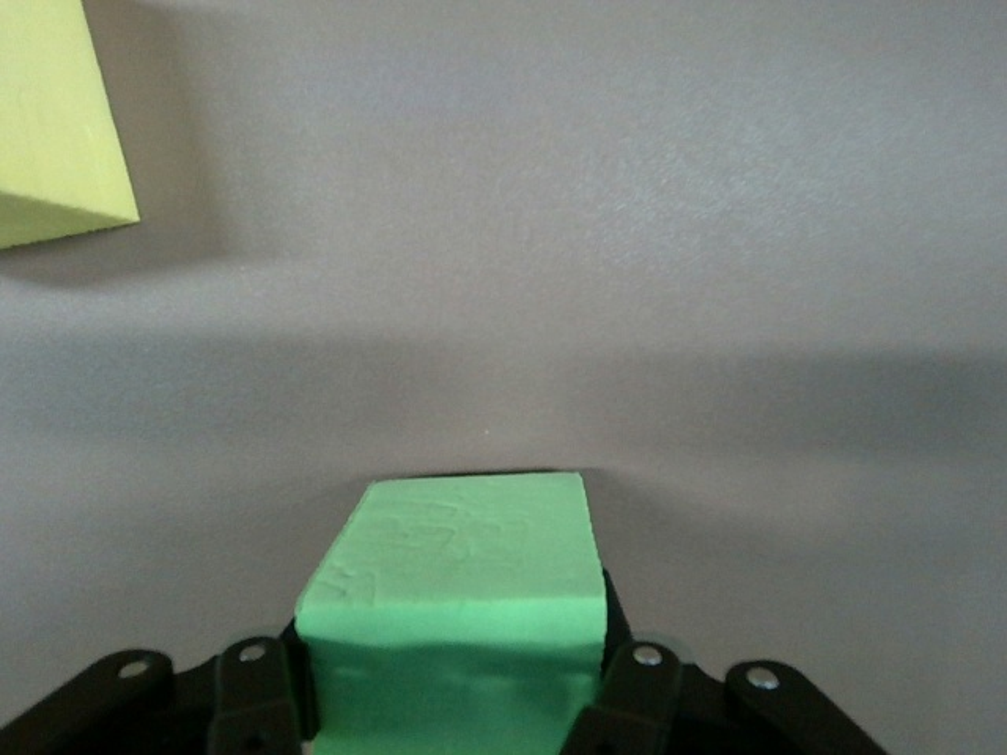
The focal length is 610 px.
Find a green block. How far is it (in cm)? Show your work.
Pixel: (452, 606)
Opposite edges: (296, 614), (604, 614)
Apparent span = 604 - 296 = 308 px
Actual span: about 5.8 cm
Distance = focal length * actual span / apparent span = 610 * 5.8 / 308 = 11.5 cm
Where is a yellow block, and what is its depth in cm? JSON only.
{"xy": [65, 180], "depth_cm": 13.8}
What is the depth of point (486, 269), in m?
0.171
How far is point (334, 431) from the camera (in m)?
0.177
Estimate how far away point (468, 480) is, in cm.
16.9
